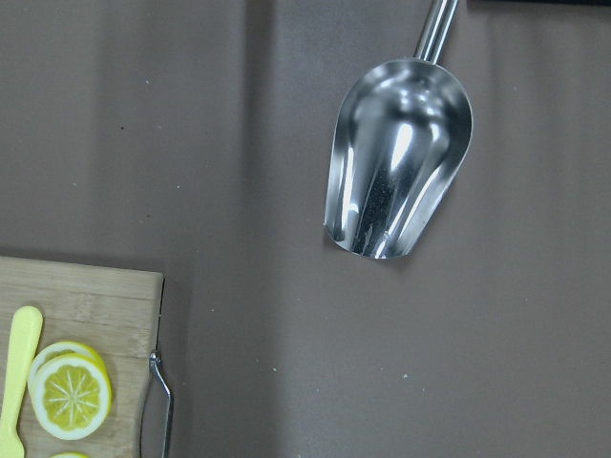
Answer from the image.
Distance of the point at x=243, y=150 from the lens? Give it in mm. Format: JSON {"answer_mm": 367}
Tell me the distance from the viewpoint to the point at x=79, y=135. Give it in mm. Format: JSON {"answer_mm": 372}
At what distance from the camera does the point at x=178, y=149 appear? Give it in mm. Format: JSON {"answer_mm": 368}
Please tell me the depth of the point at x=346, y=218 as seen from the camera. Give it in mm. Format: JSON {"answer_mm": 345}
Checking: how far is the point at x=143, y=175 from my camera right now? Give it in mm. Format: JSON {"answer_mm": 368}
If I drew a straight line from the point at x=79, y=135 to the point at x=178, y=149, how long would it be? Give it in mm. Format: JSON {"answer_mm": 85}
